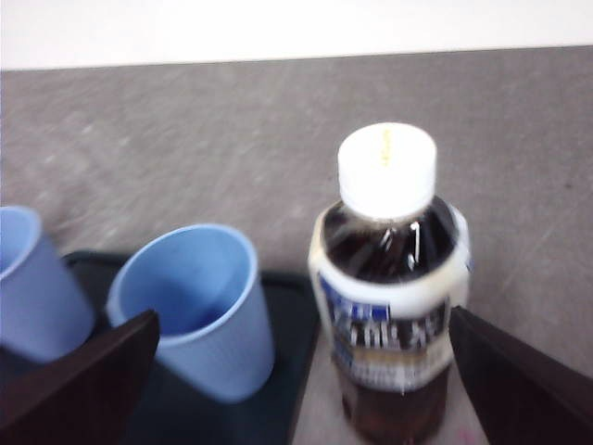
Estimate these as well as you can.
Would the blue cup at (x=195, y=275) take up more of the picture if it were relocated to the bottle at (x=390, y=250)'s position? Answer in JSON.
Answer:
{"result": "yes"}
Which arrow key, left or right, moves a cursor on this image from the white cap at (x=385, y=159) toward the blue cup at (x=195, y=275)? Answer in JSON.
Answer:
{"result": "left"}
Does the blue cup at (x=195, y=275) miss out on being the more distant of it and the white cap at (x=385, y=159) from the lens? Answer in JSON.
Answer:
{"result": "no"}
Cropping away the lower part of the picture bit by bit, which of the white cap at (x=385, y=159) or the blue cup at (x=195, y=275) is the last to remain? Answer in JSON.
Answer:
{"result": "the white cap"}
If the arm must approach the bottle at (x=390, y=250) from the side without crossing over the blue cup at (x=195, y=275) in the image, should it come from the left or right? Answer in JSON.
Answer:
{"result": "right"}
